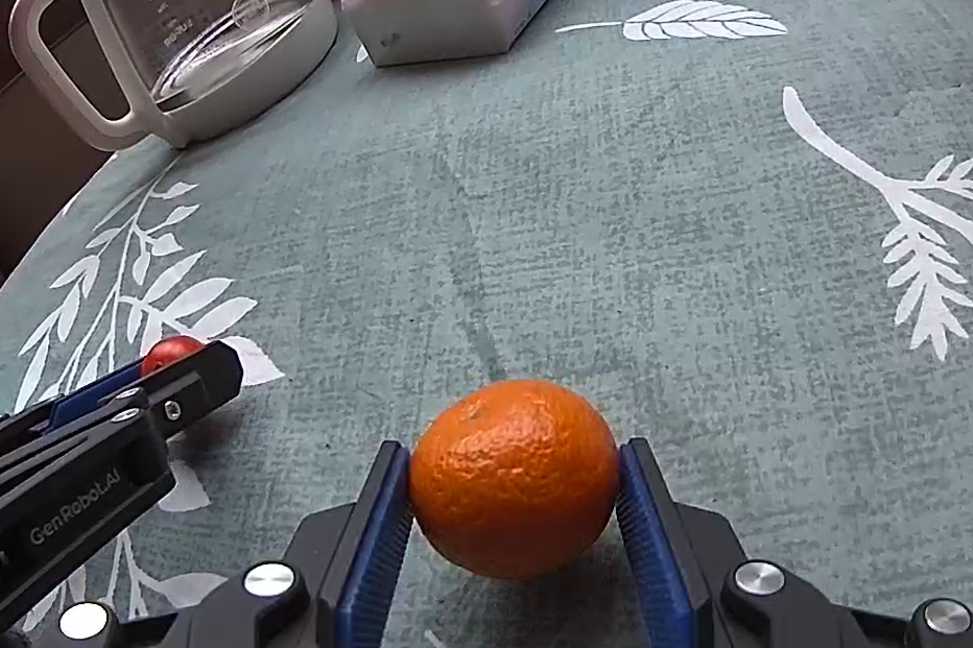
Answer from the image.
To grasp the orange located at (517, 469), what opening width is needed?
It measures about 3.9cm.
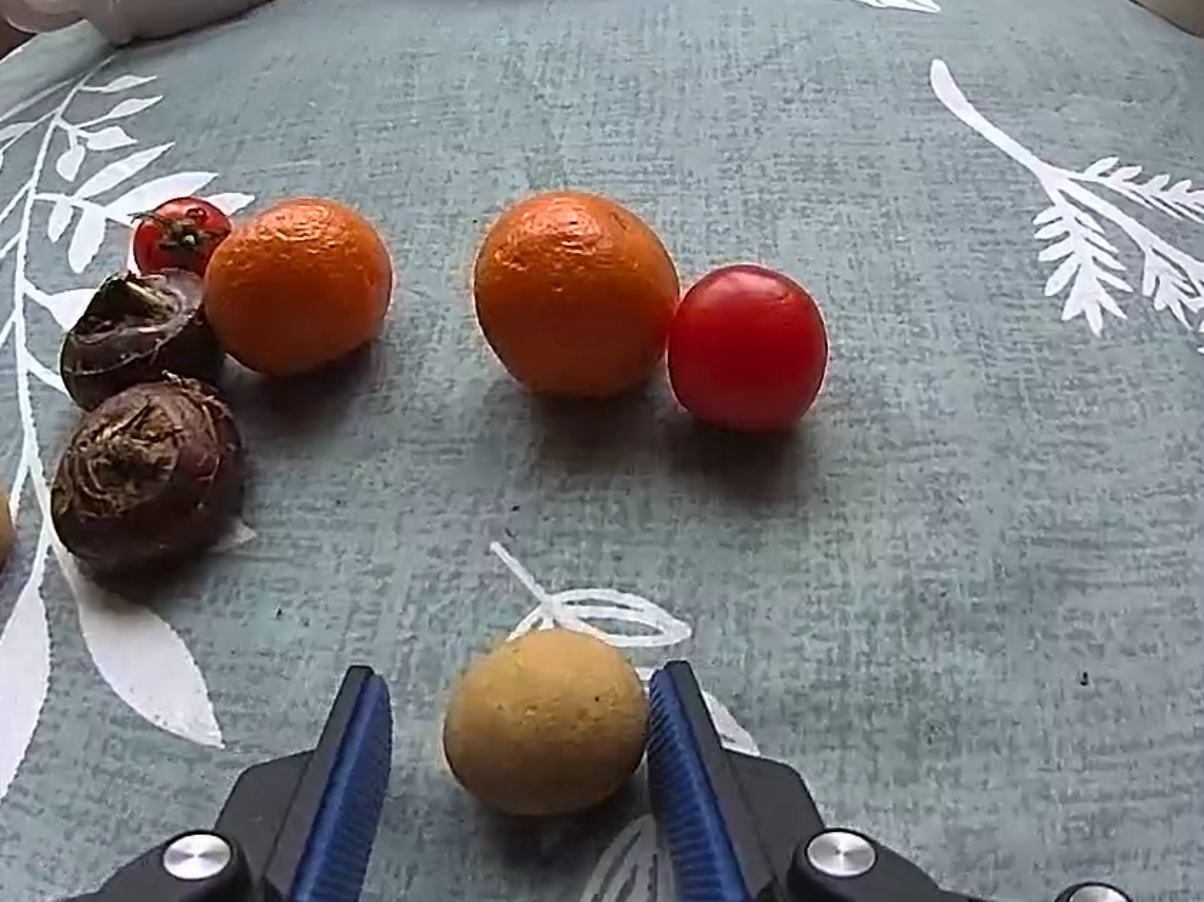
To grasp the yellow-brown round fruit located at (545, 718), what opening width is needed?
It measures about 2.7cm.
